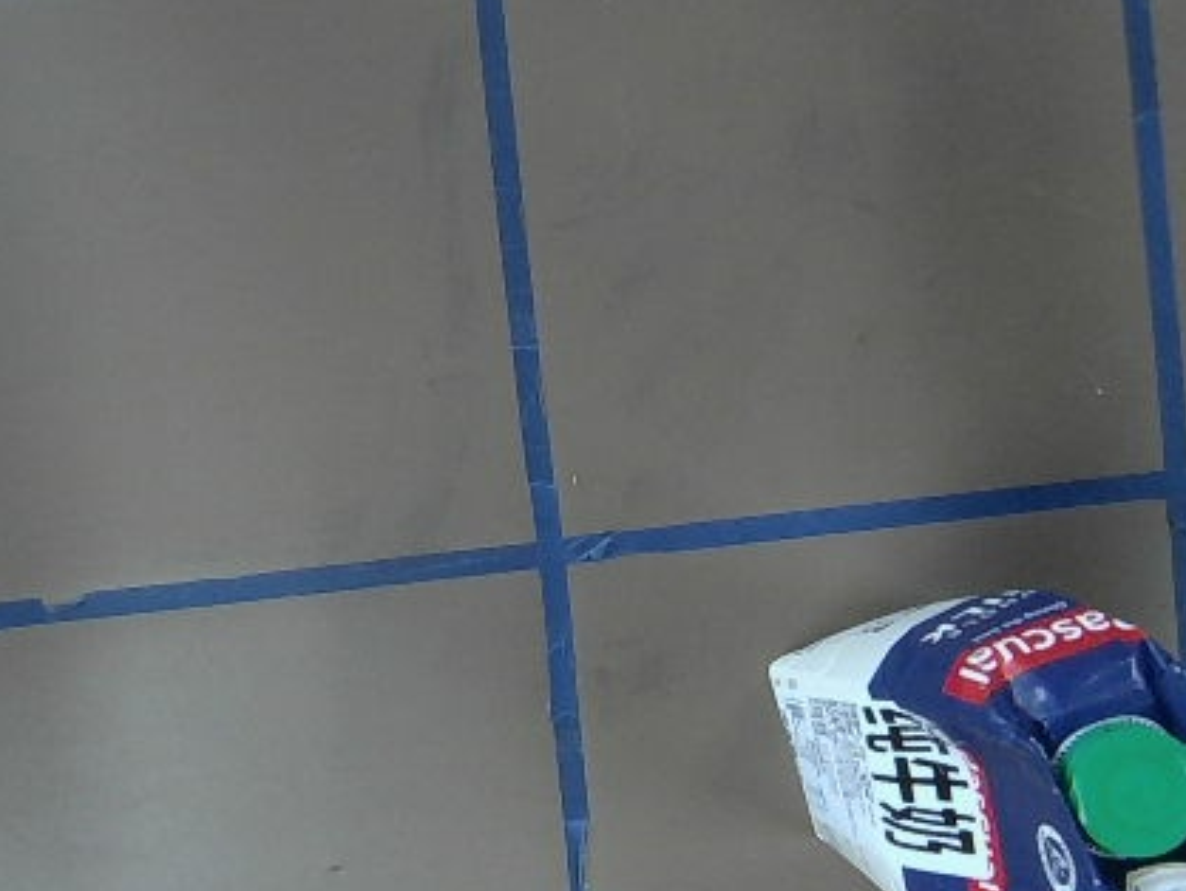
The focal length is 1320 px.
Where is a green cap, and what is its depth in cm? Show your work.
Location: (1144, 787)
Edges: (1119, 720), (1173, 848)
Apparent span = sqrt((1173 - 1119)^2 + (848 - 720)^2) = 139 px
Real span ≈ 3.1 cm
Distance = focal length * real span / apparent span = 1320 * 3.1 / 139 = 29.4 cm
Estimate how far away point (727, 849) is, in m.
0.492
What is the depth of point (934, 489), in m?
0.484
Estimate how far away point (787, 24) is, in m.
0.473
